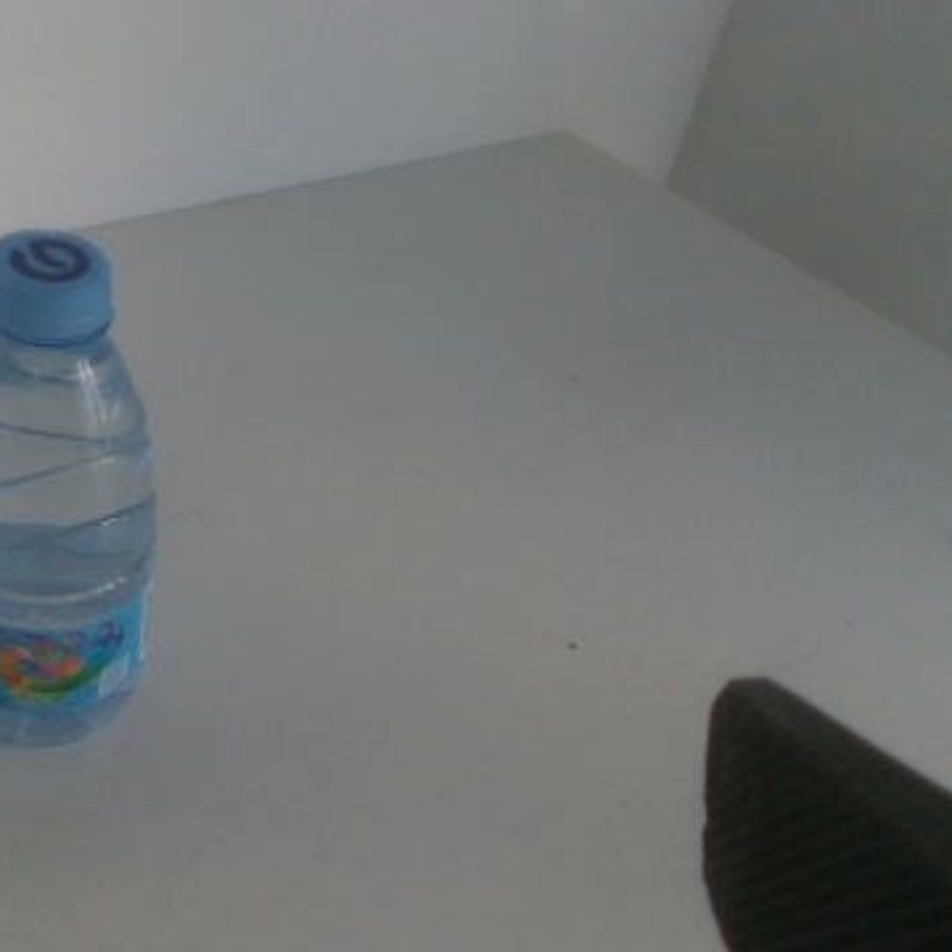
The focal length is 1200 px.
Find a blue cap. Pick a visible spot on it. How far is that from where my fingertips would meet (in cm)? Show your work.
Where the fingertips would meet: at (351, 788), depth ≈ 11.9 cm
Blue cap: at (48, 265), depth ≈ 29.7 cm
Forward = object depth − fingertip depth = 29.7 − 11.9 = 17.8 cm
Right of the fingertips ≈ -6.9 cm
Down from the fingertips ≈ -8.3 cm
Distance = √(forward² + right² + down²) = √(17.8² + (-6.9)² + (-8.3)²) = 20.8 cm
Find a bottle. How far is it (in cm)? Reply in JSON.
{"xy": [40, 501], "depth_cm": 32.0}
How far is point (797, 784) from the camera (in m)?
0.098
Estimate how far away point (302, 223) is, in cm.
68.5
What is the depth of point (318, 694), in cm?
42.0
